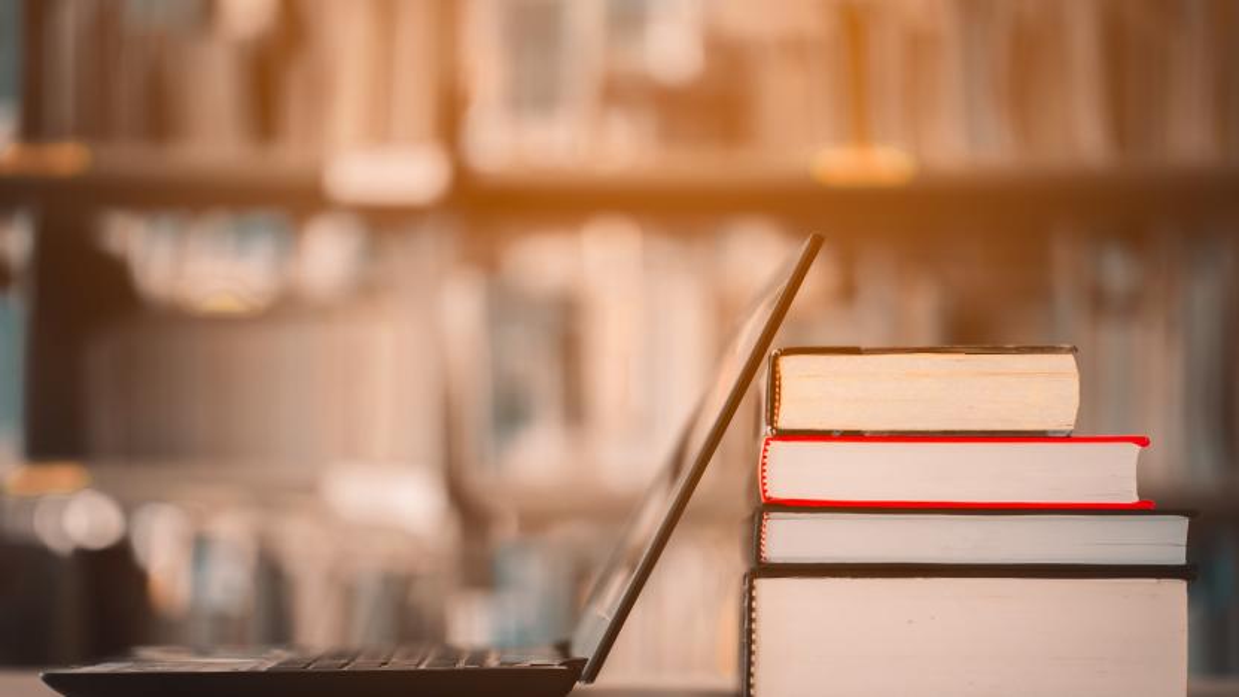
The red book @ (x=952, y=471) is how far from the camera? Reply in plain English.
0.747m, roughly.
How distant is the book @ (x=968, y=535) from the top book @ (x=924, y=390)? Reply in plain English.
approx 0.066m
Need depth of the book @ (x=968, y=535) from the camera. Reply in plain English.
It's roughly 0.739m from the lens.
